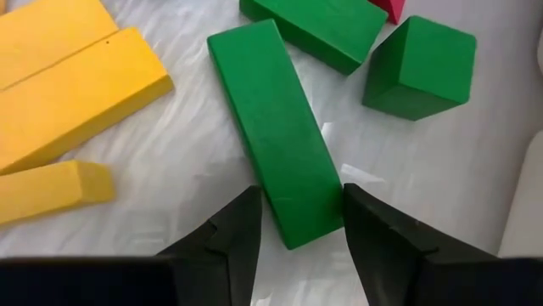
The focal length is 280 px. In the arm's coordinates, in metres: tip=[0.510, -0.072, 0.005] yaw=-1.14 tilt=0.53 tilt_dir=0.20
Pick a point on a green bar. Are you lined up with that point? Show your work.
Green bar: pixel (276, 144)
Where the gripper would land: (297, 199)
Gap right in the picture ≈ -0.009 m
Gap up in the picture ≈ 0.021 m
Picture right, in the arm's axes = (cos(yaw), sin(yaw)) = (cos(-1.14), sin(-1.14)) = (0.418, -0.909)
Picture up, in the arm's axes = (-sin(yaw), cos(yaw)) = (0.909, 0.418)
Move = gap right × picture right + gap up × picture up = -0.009 × (0.418, -0.909) + 0.021 × (0.909, 0.418) = (0.015, 0.017) m
New position = tip + move = (0.510, -0.072) + (0.015, 0.017) = (0.525, -0.055) m
Distance to move = √(0.015² + 0.017²) = 0.023 m
Lined up (within 0.02 m)? 0.023 ≥ 0.02, so no
